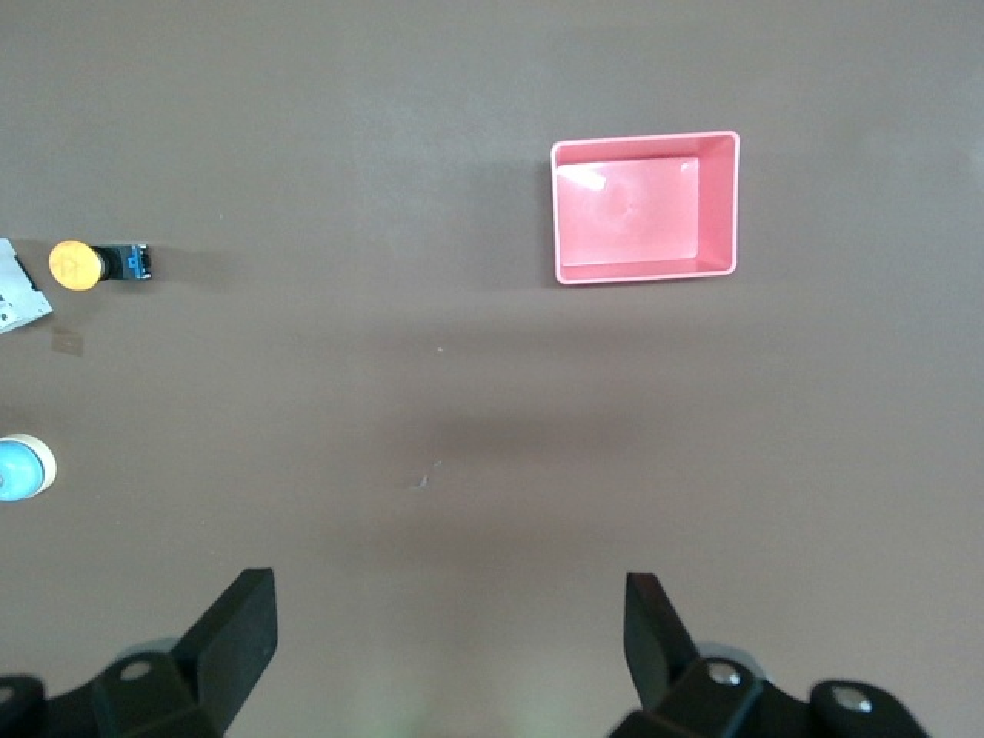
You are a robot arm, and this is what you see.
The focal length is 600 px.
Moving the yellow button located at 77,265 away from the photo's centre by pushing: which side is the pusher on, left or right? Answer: Right
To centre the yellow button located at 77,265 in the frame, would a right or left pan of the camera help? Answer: Left
